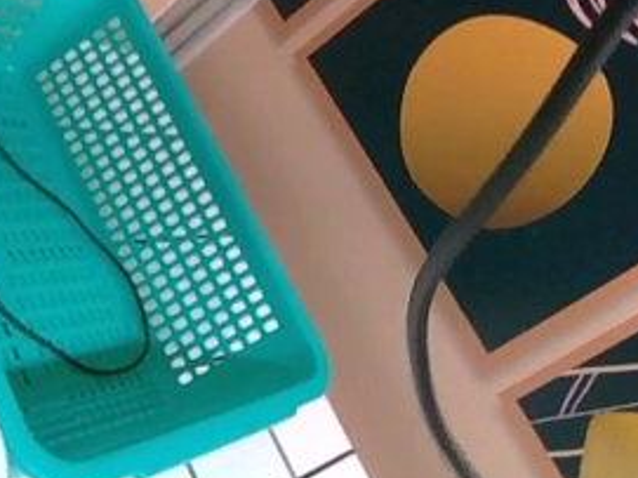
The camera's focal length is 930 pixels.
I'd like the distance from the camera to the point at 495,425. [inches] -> 31.3 in
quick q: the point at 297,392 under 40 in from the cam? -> Yes
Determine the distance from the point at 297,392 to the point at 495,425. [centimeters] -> 29.6 cm
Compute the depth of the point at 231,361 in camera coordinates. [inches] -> 23.9 in
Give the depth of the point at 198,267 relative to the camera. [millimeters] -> 620 mm
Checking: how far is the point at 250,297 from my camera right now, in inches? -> 23.9 in
